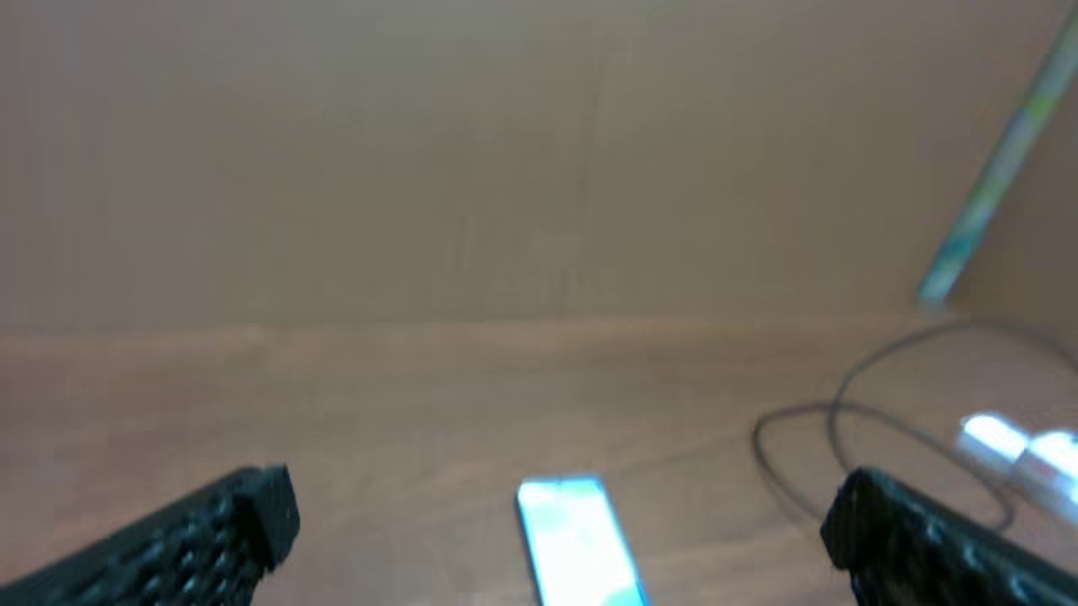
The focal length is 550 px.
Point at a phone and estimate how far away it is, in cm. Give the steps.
Pixel: (578, 546)
Opposite edges: (531, 555), (623, 533)
Apparent size = √((623 − 531)² + (555 − 533)²) = 95 px
Actual size ≈ 7.6 cm
Depth = focal length × actual size / apparent size = 550 × 7.6 / 95 = 44.0 cm
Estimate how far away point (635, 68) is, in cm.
62.4
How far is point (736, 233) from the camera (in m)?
0.776
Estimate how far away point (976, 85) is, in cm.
77.9
